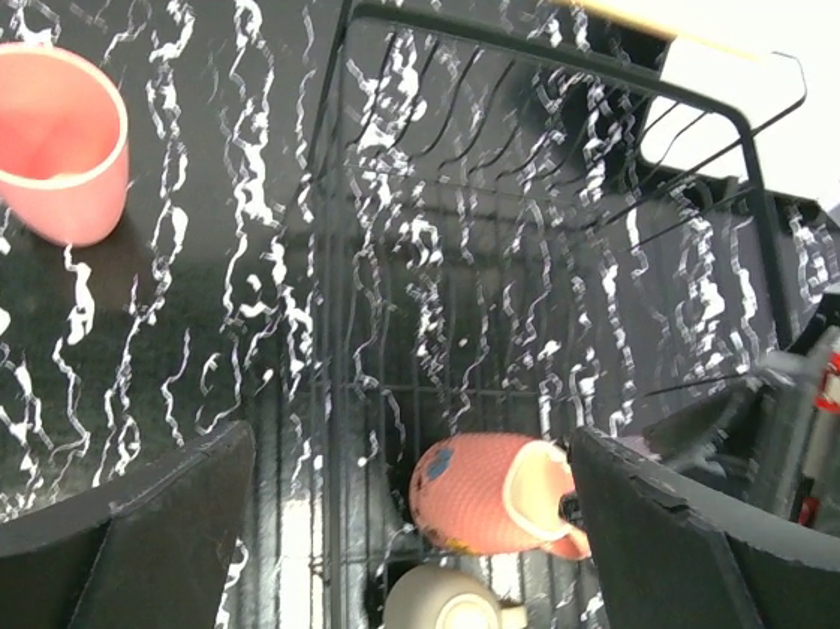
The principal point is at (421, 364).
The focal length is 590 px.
Give the mug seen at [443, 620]'s coordinates in the camera frame, in cm, with axes x right, y down, z forward.
Answer:
(1.3, 14.7, 33.4)
